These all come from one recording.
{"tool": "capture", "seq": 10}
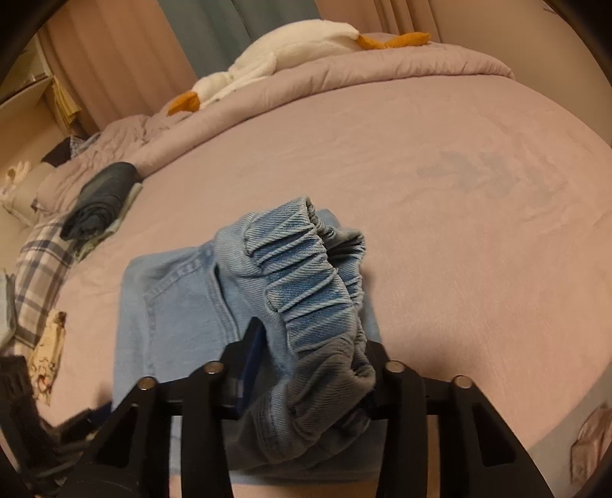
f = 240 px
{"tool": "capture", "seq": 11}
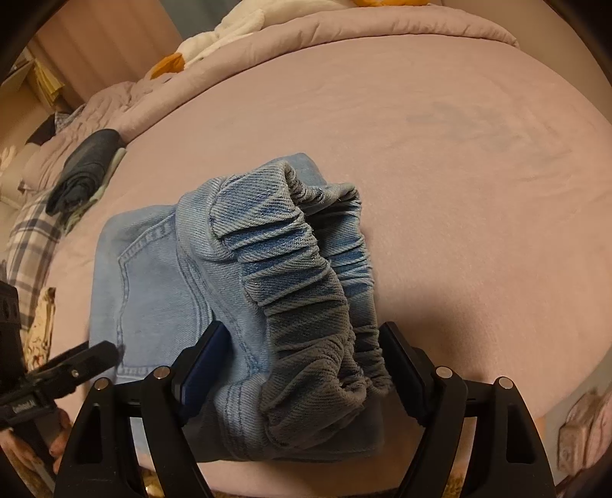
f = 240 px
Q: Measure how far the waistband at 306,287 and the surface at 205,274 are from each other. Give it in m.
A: 0.046
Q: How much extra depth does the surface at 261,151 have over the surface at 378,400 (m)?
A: 0.120
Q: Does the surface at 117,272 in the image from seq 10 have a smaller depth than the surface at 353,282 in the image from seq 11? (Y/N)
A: N
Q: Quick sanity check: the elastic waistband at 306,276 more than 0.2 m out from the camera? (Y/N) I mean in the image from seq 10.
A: N
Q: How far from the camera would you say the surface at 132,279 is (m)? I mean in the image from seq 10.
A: 0.180
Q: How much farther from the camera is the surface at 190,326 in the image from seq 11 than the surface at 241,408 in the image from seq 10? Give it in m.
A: 0.056
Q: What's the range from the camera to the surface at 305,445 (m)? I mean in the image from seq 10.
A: 0.074
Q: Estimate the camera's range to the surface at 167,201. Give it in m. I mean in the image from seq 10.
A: 0.368
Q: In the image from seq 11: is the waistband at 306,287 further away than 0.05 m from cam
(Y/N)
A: Y
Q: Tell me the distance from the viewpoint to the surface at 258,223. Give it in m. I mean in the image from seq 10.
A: 0.103
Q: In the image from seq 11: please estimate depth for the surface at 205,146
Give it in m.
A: 0.252
